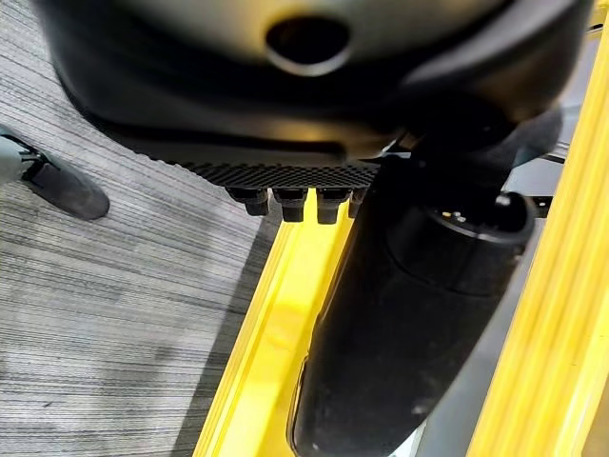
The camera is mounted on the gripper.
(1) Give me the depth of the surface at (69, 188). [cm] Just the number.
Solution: 45.9
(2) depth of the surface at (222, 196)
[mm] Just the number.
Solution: 612
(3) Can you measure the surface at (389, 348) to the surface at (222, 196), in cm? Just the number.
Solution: 59.5
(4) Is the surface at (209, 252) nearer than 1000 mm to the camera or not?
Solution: Yes.
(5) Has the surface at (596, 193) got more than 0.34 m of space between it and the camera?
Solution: No.
